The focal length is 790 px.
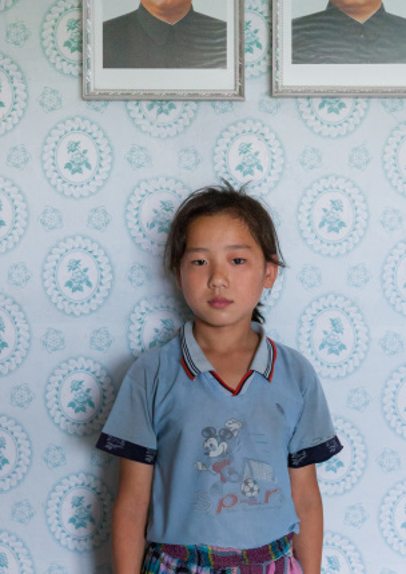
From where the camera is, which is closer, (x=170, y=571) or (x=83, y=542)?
(x=170, y=571)

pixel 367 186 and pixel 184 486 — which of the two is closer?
pixel 184 486

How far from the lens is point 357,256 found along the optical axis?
1.24 metres

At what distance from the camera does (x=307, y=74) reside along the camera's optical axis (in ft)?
4.01

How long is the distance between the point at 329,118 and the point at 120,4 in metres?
0.36

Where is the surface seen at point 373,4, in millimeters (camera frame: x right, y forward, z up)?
(262, 1227, 433)

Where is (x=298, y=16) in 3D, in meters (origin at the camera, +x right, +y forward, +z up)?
(0.15, 1.22, 0.41)

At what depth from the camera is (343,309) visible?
48.7 inches

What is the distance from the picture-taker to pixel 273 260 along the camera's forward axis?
3.70 feet

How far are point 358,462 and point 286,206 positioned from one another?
421 millimetres

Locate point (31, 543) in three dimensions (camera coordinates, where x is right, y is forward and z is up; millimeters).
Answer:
(-272, 1235, -407)

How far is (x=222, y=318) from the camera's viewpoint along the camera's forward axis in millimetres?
1067

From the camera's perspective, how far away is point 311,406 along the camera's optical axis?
1.12 meters

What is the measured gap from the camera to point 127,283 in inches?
48.9

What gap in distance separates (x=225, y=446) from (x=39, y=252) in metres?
0.44

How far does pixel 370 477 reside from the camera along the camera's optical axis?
1231 millimetres

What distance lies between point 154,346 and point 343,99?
0.49 metres

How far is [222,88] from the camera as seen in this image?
122 cm

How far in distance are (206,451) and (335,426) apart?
280 millimetres

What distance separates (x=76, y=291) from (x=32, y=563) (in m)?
0.44
